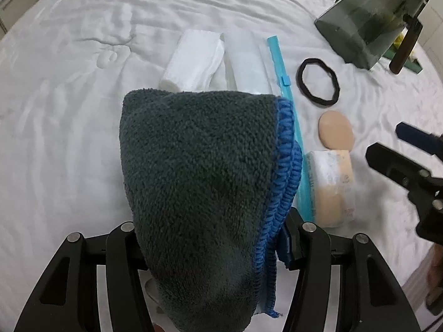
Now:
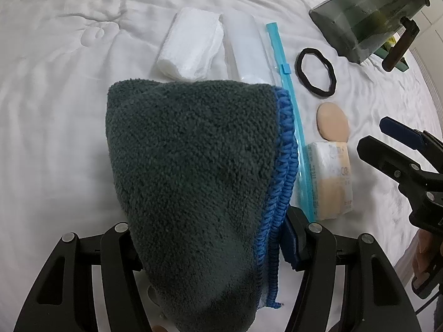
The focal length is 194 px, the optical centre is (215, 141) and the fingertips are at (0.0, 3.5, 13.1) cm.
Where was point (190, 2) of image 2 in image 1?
[194, 23]
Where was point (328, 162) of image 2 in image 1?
[325, 170]
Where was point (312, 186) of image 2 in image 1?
[310, 194]
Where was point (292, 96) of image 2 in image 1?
[293, 107]
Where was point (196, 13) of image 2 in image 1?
[197, 34]
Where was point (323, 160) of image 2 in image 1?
[321, 168]
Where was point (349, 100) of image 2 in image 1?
[354, 106]
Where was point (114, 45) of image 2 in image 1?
[125, 67]
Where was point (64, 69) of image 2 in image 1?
[81, 89]
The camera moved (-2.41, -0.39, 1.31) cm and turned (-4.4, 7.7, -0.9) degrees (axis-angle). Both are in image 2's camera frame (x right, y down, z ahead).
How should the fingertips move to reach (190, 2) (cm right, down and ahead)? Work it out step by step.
Same point in image 1: (194, 23)
Lens distortion: too large to triangulate
Depth ≈ 19.7 cm
Right of the camera ≈ -3.0 cm
Down from the camera ≈ -17.4 cm
Offset = (right, down, depth) − fingertips = (-3.0, -17.4, 19.7) − (0.0, 3.5, 13.1) = (-3.0, -20.9, 6.6) cm
Would the fingertips close on that exact spot? no
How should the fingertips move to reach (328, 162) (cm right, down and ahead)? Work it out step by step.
Same point in image 1: (325, 170)
Lens distortion: noticeable, but triangulation still works here
Corrected for the turn = (325, 170) rotated by (4.4, -7.7, 0.9) degrees = (292, 155)
Disparity in x = 292 − 328 = -36 px
Pixels from centre = 292 − 215 = 77 px
Depth = (focal length × move right − pixels from centre × move ahead) / disparity = (194 × (-2.41) − 77 × 1.31) / (-36) = (-467.54 − 100.87) / (-36) = -568.41 / (-36) = 15.8 cm
Right of the camera ≈ 10.5 cm
Down from the camera ≈ 2.0 cm
Offset = (right, down, depth) − fingertips = (10.5, 2.0, 15.8) − (0.0, 3.5, 13.1) = (10.5, -1.5, 2.7) cm
Would the fingertips close on that exact spot? no
